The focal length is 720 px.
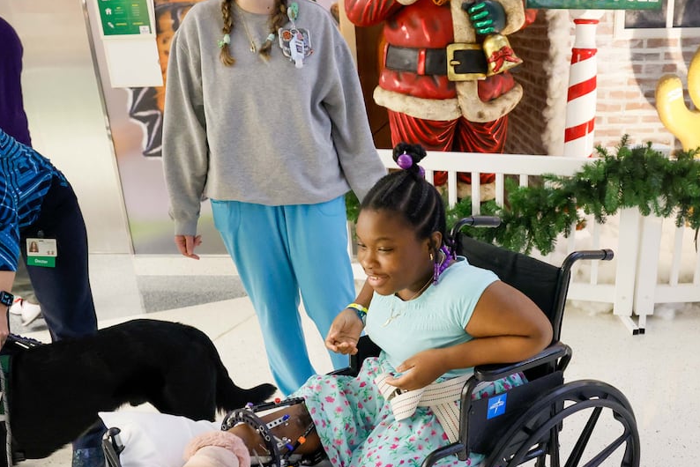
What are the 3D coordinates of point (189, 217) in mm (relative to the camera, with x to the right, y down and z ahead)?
(-454, -41, 2081)

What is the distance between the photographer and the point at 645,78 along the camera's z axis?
4016mm

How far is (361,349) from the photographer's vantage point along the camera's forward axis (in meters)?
1.67

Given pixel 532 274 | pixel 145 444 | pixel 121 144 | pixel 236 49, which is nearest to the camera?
pixel 145 444

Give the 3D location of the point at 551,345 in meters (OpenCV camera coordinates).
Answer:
(0.41, 0.23, 1.44)

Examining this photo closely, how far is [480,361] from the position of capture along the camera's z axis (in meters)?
1.36

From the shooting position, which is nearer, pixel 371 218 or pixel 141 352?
pixel 371 218

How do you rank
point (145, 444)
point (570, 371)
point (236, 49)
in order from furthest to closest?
point (570, 371) → point (236, 49) → point (145, 444)

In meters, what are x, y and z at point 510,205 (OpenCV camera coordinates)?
(0.65, -0.11, 2.89)

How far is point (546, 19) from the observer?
3.98 metres

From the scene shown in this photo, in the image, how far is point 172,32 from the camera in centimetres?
386

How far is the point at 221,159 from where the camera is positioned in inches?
77.2

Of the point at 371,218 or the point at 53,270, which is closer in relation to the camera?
the point at 371,218

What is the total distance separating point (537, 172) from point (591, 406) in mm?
1631

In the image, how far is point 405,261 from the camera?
4.48 feet

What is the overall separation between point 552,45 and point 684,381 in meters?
2.08

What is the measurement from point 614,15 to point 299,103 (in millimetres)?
2675

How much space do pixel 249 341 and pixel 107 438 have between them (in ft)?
6.00

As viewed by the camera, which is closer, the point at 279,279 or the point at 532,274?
the point at 532,274

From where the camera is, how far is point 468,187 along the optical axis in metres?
3.37

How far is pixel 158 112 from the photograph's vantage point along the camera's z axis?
155 inches

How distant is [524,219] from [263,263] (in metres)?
1.26

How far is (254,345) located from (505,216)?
116 centimetres
